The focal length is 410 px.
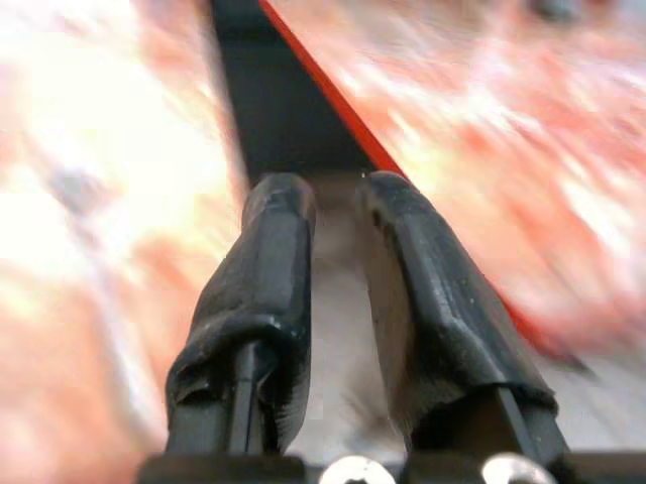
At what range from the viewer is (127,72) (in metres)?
0.357

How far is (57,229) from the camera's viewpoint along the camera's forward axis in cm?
19.4

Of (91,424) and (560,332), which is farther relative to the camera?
(560,332)

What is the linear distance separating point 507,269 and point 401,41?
400 millimetres

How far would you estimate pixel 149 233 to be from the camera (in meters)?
0.199

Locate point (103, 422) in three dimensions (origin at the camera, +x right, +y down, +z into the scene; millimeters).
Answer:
(-69, 60, 129)

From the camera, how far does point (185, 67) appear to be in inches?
15.01

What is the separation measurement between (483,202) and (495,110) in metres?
0.158

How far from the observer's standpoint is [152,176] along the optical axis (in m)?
0.236

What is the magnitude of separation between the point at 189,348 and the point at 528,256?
18.8cm

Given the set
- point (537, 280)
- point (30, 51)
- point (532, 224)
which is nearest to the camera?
point (537, 280)

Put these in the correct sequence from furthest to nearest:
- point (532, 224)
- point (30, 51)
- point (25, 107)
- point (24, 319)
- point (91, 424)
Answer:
1. point (30, 51)
2. point (25, 107)
3. point (532, 224)
4. point (24, 319)
5. point (91, 424)

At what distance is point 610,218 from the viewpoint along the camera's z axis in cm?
24.3

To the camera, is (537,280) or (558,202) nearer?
(537,280)

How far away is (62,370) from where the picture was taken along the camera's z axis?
0.141 metres

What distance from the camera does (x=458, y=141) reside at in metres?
0.297

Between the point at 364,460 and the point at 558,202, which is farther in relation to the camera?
the point at 558,202

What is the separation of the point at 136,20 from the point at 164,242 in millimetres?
423

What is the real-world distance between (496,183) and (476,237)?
0.215 feet

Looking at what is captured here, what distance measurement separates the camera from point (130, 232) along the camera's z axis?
0.649ft

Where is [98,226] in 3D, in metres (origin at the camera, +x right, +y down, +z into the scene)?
(-0.108, -0.005, 0.198)

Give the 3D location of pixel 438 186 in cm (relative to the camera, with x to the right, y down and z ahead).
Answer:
(7.4, -3.1, 24.7)

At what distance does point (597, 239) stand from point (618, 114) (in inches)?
9.77
